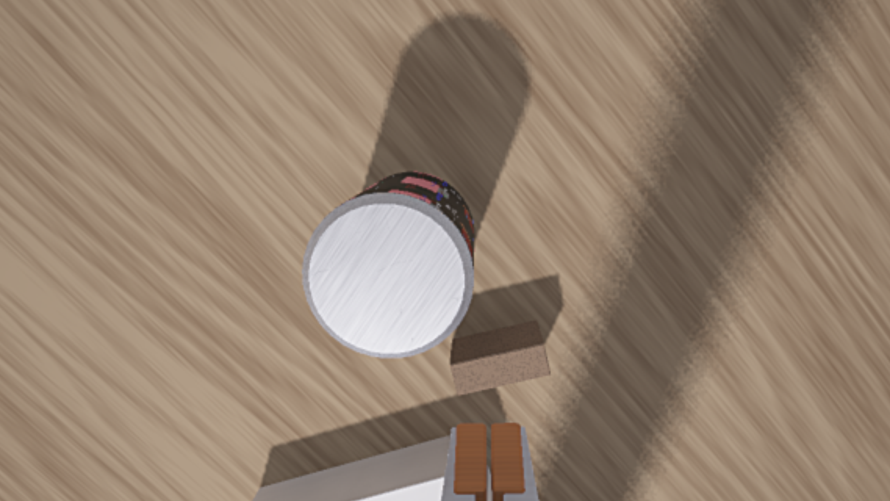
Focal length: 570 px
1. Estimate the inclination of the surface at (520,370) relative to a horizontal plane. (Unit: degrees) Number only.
0
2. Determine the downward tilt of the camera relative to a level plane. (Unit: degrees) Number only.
77
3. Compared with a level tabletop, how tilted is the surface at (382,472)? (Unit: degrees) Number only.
90
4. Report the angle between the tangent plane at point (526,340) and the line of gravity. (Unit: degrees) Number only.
1
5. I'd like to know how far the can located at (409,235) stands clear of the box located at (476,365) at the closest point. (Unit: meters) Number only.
0.036
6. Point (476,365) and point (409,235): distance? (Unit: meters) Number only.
0.117
